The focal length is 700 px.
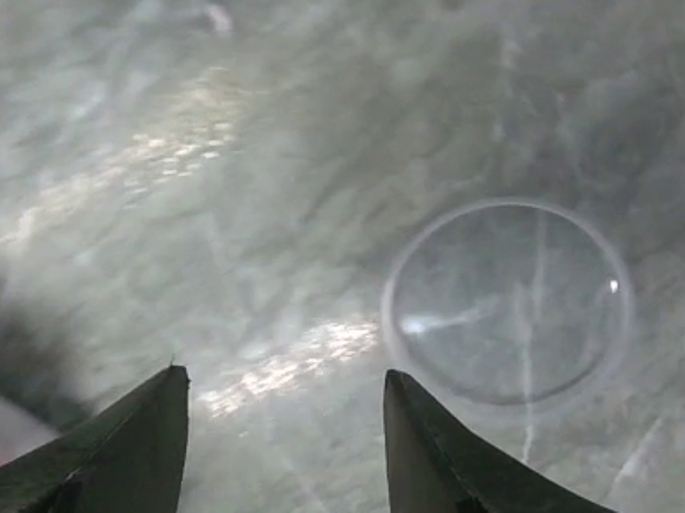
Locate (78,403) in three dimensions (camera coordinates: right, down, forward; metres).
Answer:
(-0.089, 0.050, 0.228)

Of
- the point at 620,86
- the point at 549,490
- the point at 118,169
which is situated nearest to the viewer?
the point at 549,490

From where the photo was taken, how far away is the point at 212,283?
0.686 feet

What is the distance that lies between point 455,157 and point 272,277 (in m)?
0.063

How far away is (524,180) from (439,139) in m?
0.025

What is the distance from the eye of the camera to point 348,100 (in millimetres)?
190

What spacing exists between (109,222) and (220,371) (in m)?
0.057

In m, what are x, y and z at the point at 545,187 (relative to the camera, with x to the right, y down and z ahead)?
(0.054, -0.018, 0.189)

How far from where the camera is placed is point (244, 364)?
8.47 inches

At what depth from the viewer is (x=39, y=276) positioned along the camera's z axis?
8.54 inches

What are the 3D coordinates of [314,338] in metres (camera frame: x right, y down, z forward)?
(-0.008, 0.025, 0.210)

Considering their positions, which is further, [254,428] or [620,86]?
[254,428]

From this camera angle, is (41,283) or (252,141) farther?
(41,283)

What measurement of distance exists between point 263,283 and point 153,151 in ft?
0.163

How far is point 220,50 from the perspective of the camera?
19.1 centimetres

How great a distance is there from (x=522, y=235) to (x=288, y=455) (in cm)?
10.1

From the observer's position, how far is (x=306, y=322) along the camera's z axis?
0.685 feet

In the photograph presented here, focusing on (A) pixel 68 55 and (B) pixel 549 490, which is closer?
(B) pixel 549 490

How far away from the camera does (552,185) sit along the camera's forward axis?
0.619 ft

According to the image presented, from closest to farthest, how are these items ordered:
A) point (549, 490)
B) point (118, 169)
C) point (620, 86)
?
point (549, 490)
point (620, 86)
point (118, 169)

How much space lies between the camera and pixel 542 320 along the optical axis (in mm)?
199

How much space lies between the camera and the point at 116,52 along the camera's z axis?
0.195 metres

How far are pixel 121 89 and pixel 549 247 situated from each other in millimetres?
127
